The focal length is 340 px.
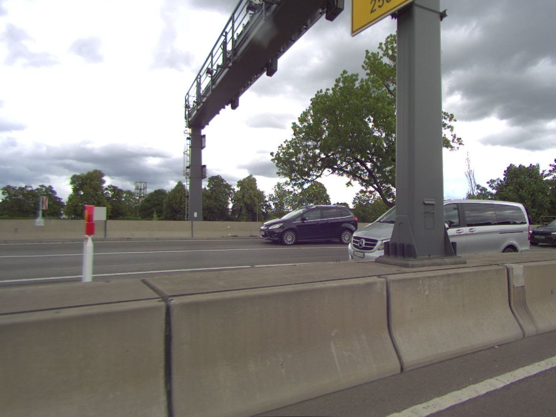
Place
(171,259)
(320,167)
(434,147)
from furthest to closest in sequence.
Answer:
1. (320,167)
2. (171,259)
3. (434,147)

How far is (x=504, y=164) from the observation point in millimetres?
32861

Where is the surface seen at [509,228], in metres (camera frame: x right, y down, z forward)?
(6.15, 0.51, 8.73)

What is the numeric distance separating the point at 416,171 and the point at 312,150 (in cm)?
2472

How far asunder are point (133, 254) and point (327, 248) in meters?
6.36

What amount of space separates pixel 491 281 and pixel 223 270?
552cm

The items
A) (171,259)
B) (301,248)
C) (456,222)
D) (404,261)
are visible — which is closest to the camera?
(404,261)

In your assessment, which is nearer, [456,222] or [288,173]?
[456,222]

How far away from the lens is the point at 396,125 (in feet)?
14.2

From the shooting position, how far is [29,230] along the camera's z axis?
1361 cm

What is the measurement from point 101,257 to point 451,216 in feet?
29.8

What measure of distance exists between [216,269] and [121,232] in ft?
28.2

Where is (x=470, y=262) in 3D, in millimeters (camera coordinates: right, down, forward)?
(2480, 667, 4258)

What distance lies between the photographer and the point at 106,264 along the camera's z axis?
8.39 m

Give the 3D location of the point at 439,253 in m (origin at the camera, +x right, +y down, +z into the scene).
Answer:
(2.12, 0.56, 4.36)

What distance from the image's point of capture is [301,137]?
26.3 meters

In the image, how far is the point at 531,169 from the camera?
30.7 metres

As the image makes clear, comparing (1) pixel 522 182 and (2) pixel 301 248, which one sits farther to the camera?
(1) pixel 522 182

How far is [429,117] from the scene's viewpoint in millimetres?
4292

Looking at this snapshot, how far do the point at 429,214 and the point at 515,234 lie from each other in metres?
6.30

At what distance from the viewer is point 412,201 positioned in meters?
4.23

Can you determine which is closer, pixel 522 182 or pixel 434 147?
pixel 434 147

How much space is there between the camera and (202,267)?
8.21 meters
